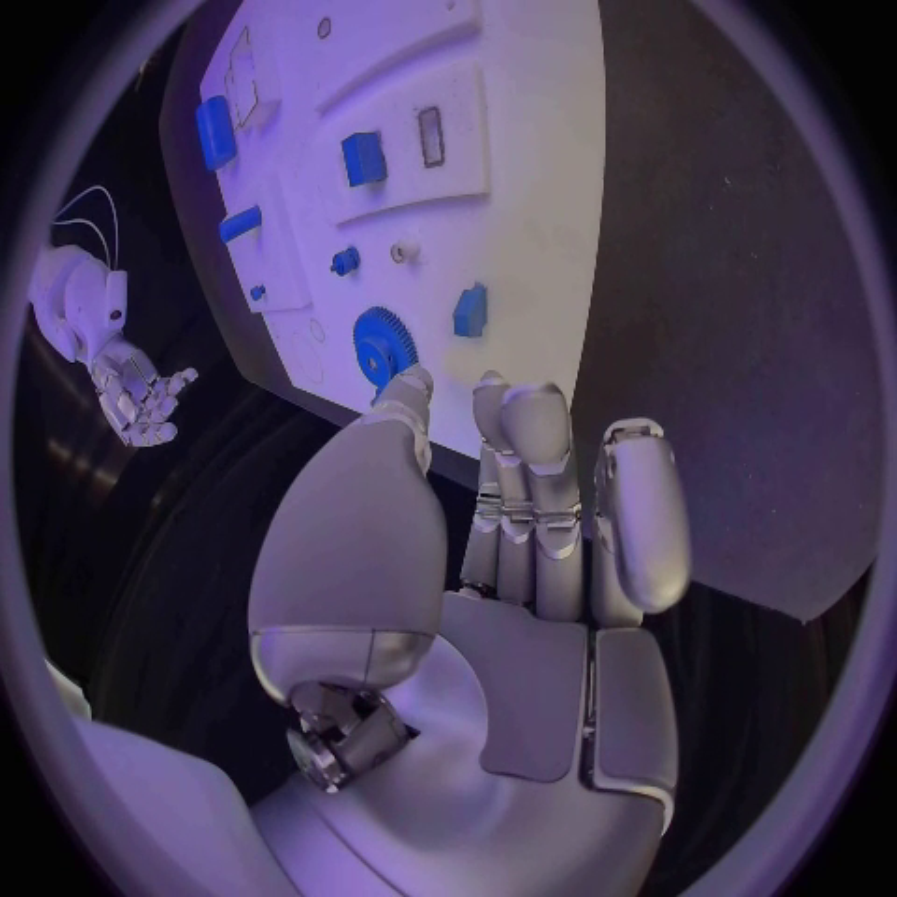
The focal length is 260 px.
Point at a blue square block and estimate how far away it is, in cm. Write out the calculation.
Position in the image: (471, 316)
Endpoints: (470, 288), (470, 337)
Span in the image = 337 − 288 = 49 px
Physical span ≈ 2.2 cm
Distance = focal length × physical span / span in the image = 260 × 2.2 / 49 = 11.7 cm
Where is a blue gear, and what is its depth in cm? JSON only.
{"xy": [384, 346], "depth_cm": 17.4}
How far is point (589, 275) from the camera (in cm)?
9.7
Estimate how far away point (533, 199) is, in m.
0.089
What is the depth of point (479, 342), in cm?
15.3
